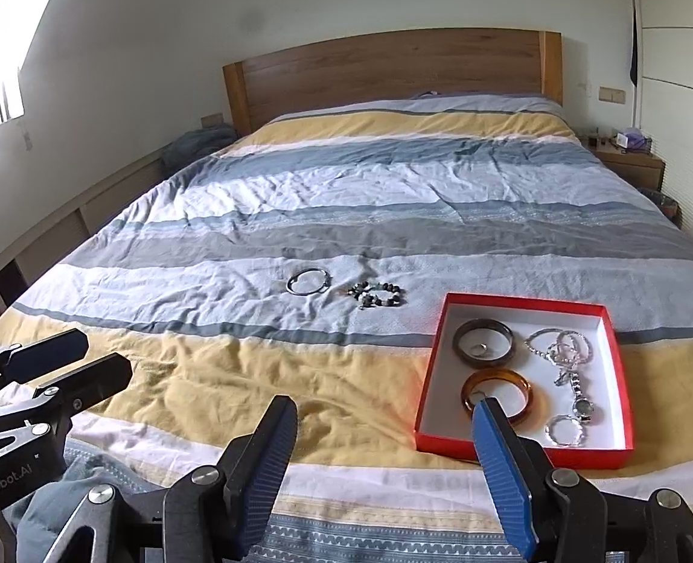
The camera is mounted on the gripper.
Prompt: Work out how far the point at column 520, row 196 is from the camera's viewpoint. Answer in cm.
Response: Roughly 77.1 centimeters from the viewpoint.

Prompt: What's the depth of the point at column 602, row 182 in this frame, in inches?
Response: Somewhere near 31.7 inches.

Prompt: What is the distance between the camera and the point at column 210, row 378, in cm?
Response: Approximately 43.4 centimeters.

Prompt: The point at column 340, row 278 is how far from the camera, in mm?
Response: It's roughly 592 millimeters from the lens.

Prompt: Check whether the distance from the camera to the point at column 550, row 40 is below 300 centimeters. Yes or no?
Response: yes

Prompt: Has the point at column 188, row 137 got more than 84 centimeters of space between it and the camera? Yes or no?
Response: yes

